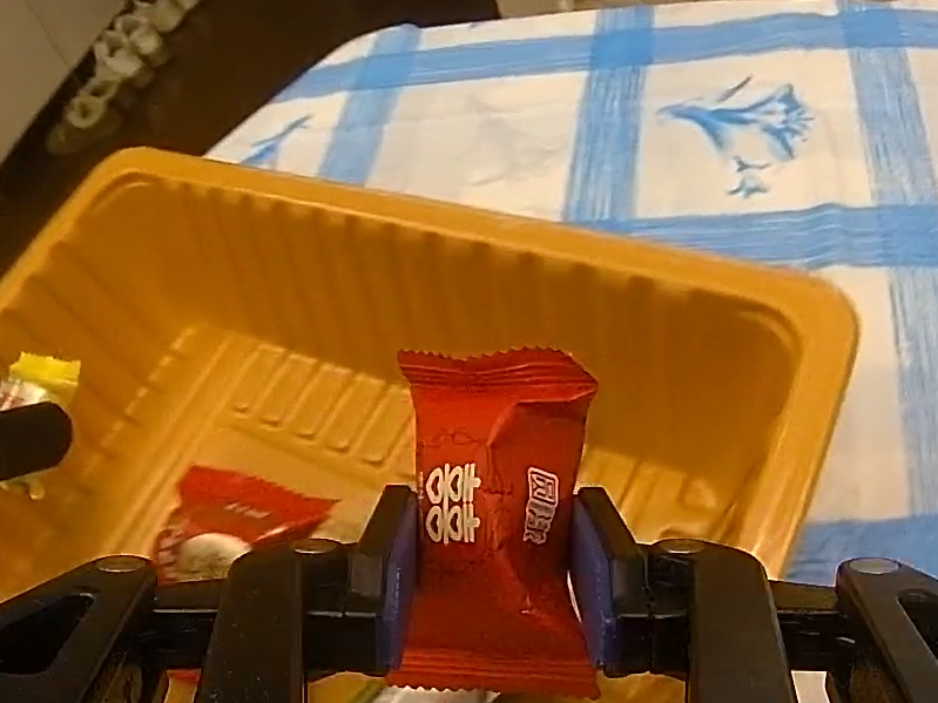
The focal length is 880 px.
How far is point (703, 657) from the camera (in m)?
0.073
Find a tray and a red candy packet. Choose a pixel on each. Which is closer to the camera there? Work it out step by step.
Tray: at (237, 315), depth ≈ 31.6 cm
Red candy packet: at (498, 420), depth ≈ 13.6 cm
Depths: 13.6 < 31.6
Answer: red candy packet
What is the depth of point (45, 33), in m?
1.911
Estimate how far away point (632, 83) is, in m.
0.356
